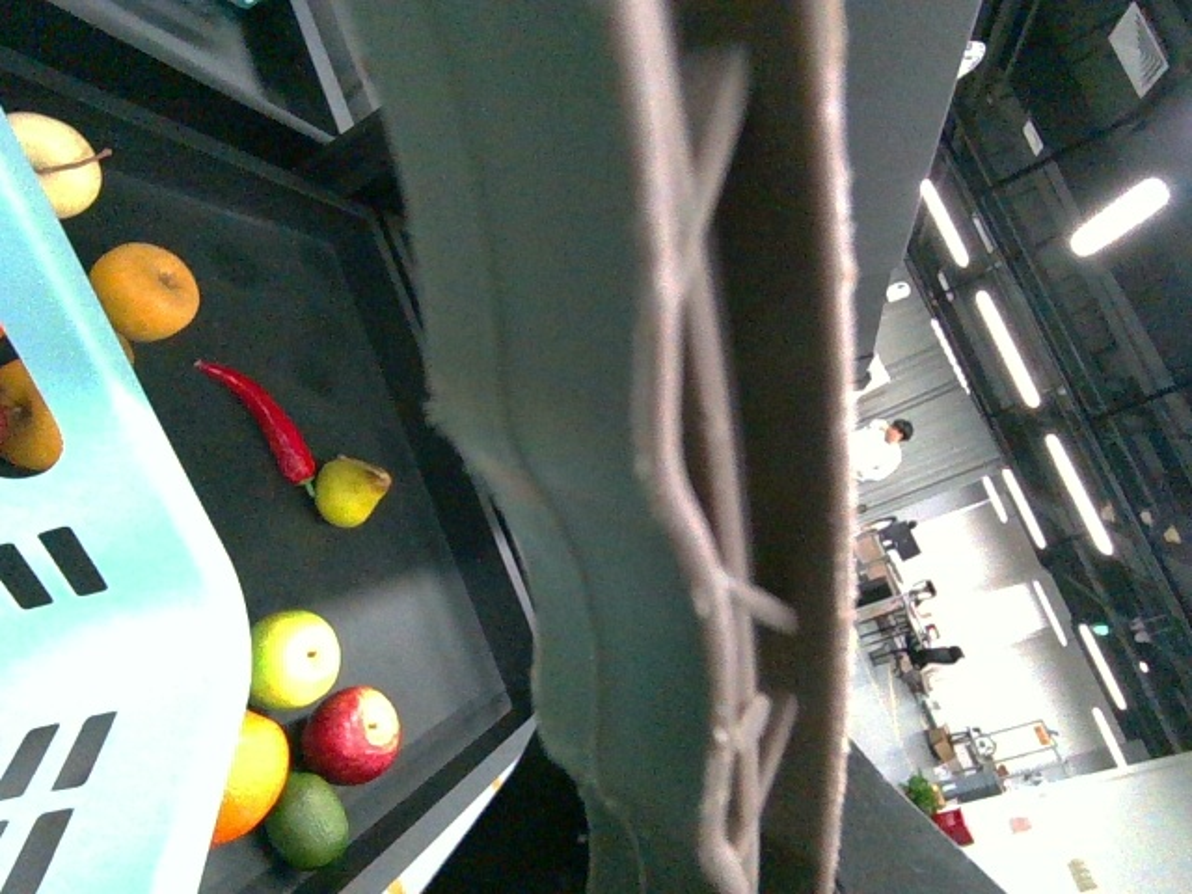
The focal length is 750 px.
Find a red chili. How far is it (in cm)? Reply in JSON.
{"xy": [280, 429], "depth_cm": 69.1}
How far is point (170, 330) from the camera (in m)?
0.59
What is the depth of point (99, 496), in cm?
20.5
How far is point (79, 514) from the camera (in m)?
0.20
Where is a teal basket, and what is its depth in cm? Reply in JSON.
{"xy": [121, 604], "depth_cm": 21.1}
